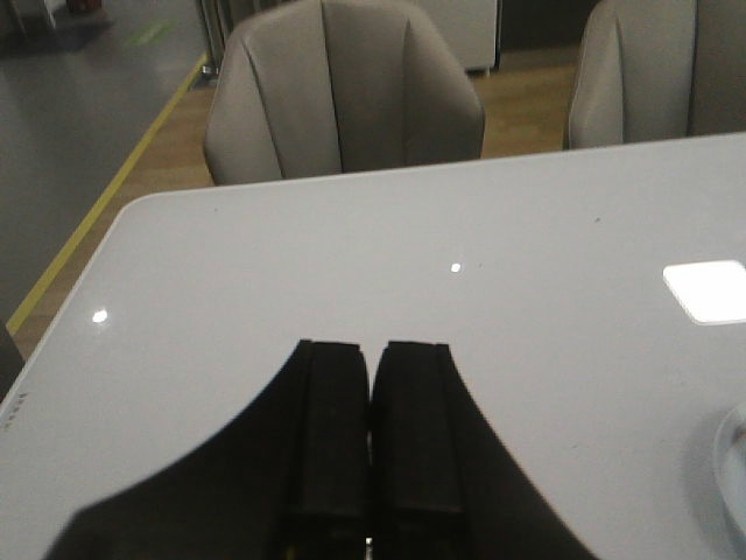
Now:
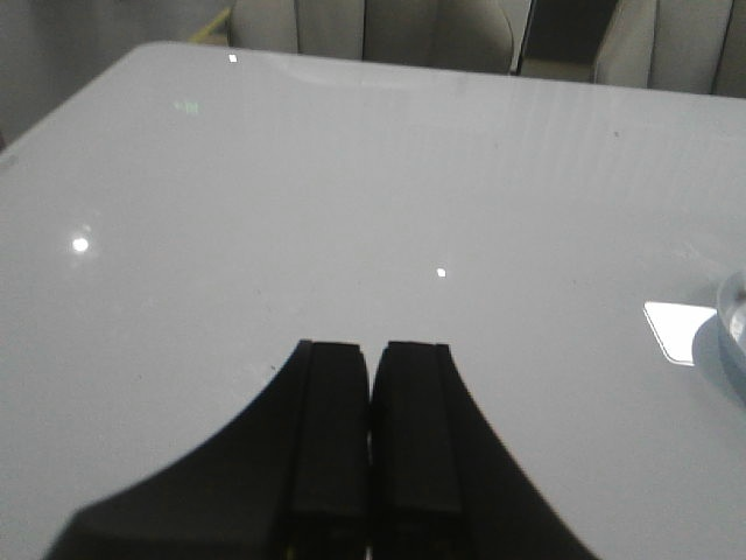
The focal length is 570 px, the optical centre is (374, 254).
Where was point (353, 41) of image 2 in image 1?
[328, 130]
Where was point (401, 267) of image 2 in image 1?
hidden
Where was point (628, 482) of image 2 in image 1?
out of view
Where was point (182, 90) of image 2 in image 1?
[174, 258]
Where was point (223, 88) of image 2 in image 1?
[212, 245]
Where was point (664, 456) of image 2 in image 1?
out of view
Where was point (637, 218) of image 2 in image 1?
[635, 339]
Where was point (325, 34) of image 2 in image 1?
[300, 131]
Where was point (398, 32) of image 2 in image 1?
[369, 114]
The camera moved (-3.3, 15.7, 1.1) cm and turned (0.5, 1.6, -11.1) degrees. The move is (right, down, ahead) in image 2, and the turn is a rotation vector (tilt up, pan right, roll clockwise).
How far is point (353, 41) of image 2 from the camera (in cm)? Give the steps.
Same point in image 1: (328, 130)
Lens distortion: small
Without the rotation = (328, 130) rotated by (-0.5, -1.6, 11.1) degrees = (336, 127)
Disparity in y = 127 - 41 = 86 px
Pixels from centre = 127 - 254 = -127 px
Depth = (focal length × move down - pixels from centre × move ahead) / disparity = (570 × 15.7 - (-127) × 1.1) / 86 = (8949 - (-139.7)) / 86 = 9088.7 / 86 = 105.7 cm
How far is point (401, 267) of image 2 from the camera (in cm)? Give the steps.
Same point in image 1: hidden, so can't triangulate
Depth by eye ≈ 42.9 cm
